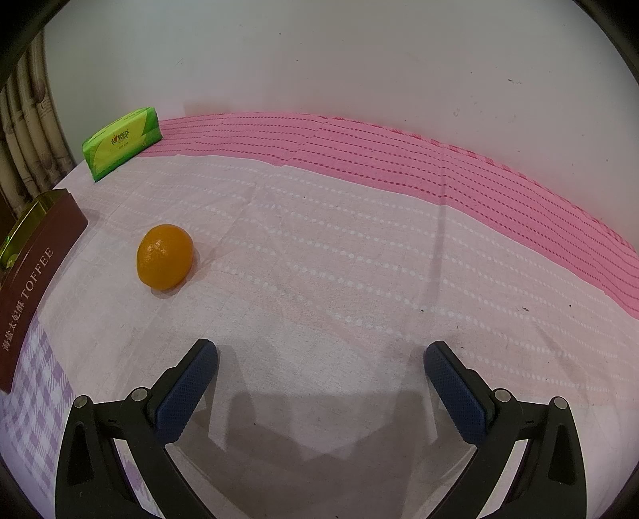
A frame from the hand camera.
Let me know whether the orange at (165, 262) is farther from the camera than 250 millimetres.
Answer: No.
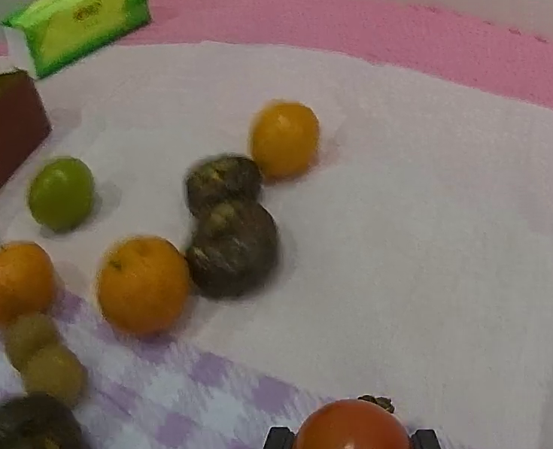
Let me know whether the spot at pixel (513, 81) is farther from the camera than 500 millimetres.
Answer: No.
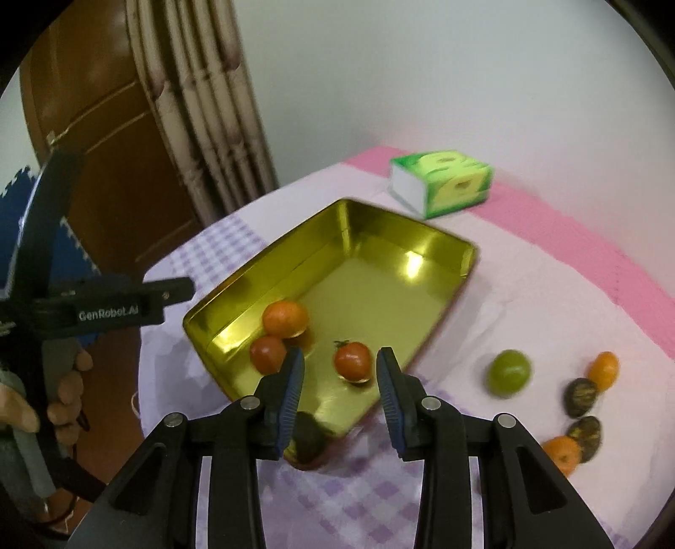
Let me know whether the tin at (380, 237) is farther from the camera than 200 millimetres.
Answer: Yes.
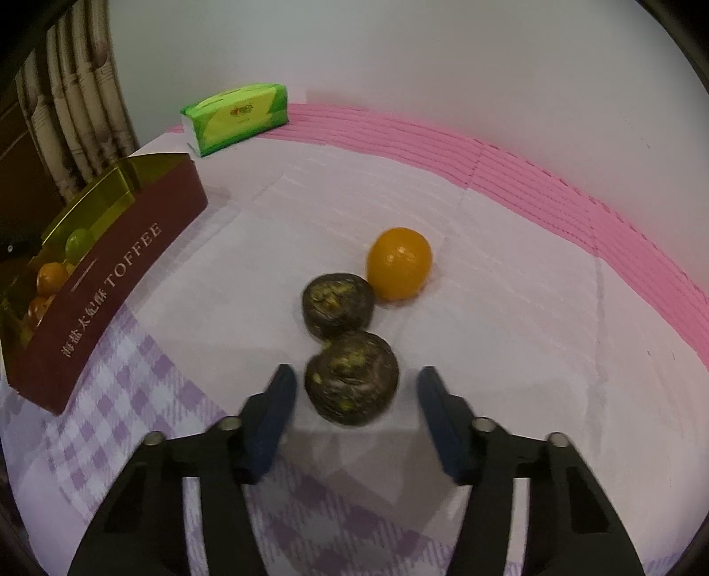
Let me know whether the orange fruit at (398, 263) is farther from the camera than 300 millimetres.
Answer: No.
